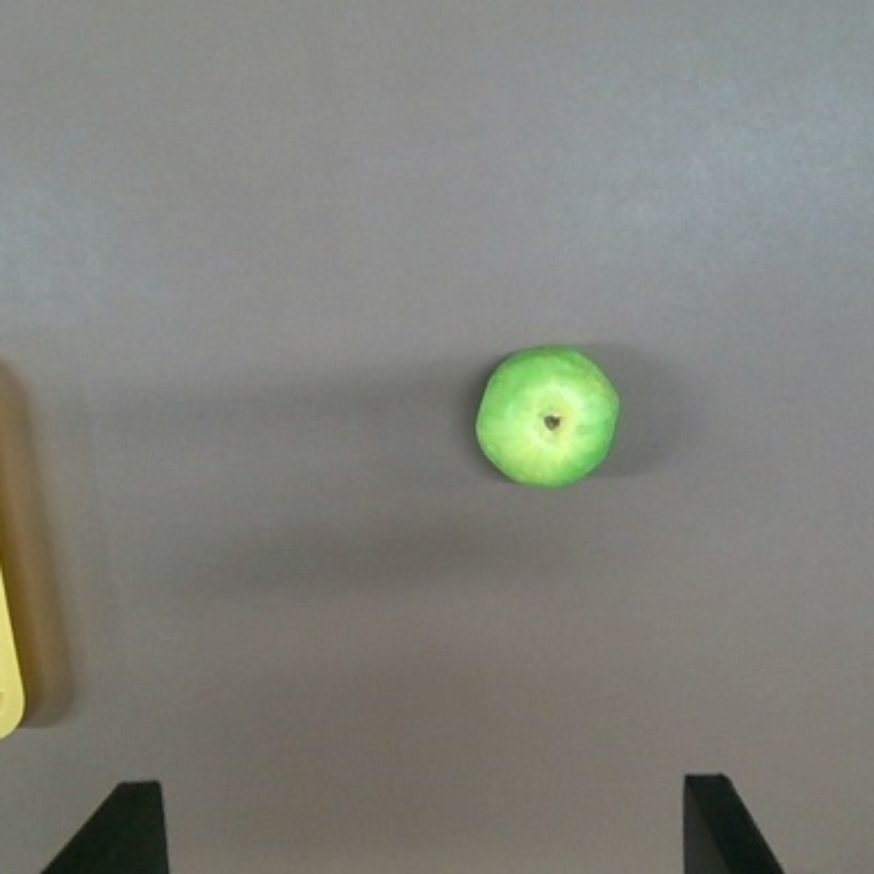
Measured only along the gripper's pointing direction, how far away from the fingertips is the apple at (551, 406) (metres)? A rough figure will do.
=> 0.29 metres
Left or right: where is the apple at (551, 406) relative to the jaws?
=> right
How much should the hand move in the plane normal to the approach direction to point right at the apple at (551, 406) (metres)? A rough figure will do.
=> 0.05 metres right; 0.06 metres up
